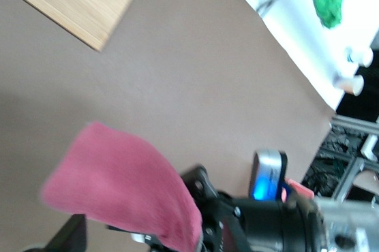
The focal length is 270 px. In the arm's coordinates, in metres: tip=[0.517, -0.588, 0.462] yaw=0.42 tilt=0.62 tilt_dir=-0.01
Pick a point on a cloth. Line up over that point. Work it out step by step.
Cloth: pixel (121, 185)
Going straight down, the gripper lands at: (133, 209)
Offset right in the picture ≈ -0.001 m
Offset up in the picture ≈ 0.012 m
Picture right, in the arm's axes = (cos(yaw), sin(yaw)) = (cos(0.42), sin(0.42)) = (0.913, 0.408)
Picture up, in the arm's axes = (-sin(yaw), cos(yaw)) = (-0.408, 0.913)
Move = offset right * picture right + offset up * picture up = -0.001 * (0.913, 0.408) + 0.012 * (-0.408, 0.913) = (-0.006, 0.011) m
New position = tip + move = (0.517, -0.588) + (-0.006, 0.011) = (0.511, -0.577) m
Distance to move = sqrt((-0.006)^2 + 0.011^2) = 0.013 m
Already lined up (within 0.02 m)? 0.013 < 0.02, so yes
